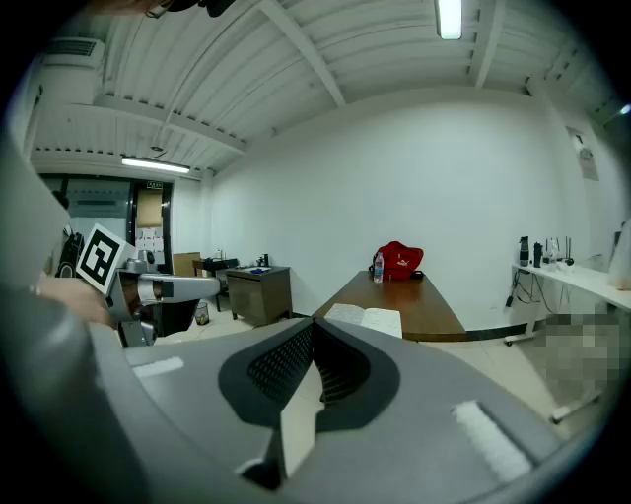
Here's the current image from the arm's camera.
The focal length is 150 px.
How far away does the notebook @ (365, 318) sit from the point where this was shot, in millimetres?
About 526 mm.
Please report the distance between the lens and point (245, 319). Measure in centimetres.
About 187.4 cm.
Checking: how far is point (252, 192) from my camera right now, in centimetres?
About 210.3 cm.
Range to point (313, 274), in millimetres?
About 1671 mm.
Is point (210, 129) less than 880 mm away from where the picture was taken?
Nope.
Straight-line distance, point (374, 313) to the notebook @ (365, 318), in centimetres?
About 5.1 cm.
